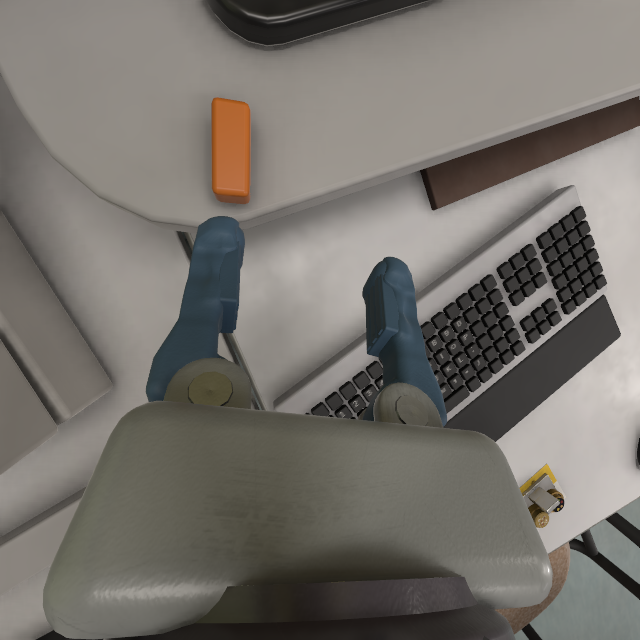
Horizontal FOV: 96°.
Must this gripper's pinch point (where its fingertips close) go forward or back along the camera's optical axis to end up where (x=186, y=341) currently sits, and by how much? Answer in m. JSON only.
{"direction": "back", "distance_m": 0.049}

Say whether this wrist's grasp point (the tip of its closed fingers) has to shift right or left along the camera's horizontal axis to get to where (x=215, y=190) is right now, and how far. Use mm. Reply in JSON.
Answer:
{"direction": "left", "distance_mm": 46}

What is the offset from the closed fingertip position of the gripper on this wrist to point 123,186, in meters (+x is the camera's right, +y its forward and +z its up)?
(-0.094, 0.025, 0.043)

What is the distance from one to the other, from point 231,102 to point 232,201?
1.70 inches

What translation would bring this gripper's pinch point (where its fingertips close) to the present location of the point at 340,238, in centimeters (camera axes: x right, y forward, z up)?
(2.8, 20.3, 6.7)

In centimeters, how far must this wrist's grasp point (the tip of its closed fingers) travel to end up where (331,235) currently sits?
21.3

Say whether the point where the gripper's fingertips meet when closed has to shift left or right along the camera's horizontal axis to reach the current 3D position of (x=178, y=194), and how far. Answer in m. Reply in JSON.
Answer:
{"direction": "left", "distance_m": 0.069}

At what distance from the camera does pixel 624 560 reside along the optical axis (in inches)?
64.52

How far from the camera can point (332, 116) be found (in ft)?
0.533

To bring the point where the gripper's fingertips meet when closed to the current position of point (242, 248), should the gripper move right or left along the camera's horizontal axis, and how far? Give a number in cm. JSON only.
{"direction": "left", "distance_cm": 2.4}

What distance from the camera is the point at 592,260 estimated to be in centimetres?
37.1

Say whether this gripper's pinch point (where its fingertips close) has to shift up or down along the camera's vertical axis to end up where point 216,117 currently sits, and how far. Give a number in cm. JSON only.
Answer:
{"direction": "up", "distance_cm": 7.0}

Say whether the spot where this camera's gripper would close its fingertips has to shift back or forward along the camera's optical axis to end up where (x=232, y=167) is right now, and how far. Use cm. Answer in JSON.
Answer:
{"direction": "forward", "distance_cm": 1.8}

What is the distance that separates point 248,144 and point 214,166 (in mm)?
20

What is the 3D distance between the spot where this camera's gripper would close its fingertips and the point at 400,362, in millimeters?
57

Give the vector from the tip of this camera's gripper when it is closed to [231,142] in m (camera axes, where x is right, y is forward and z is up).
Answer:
(-0.037, 0.016, 0.060)

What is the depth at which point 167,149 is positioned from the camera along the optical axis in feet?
0.484

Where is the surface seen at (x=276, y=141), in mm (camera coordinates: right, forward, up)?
(-24, 158, 98)

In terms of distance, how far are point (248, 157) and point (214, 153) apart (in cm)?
1.6

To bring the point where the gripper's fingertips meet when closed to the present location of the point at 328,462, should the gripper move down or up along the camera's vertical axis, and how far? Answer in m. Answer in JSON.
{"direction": "down", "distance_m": 0.047}
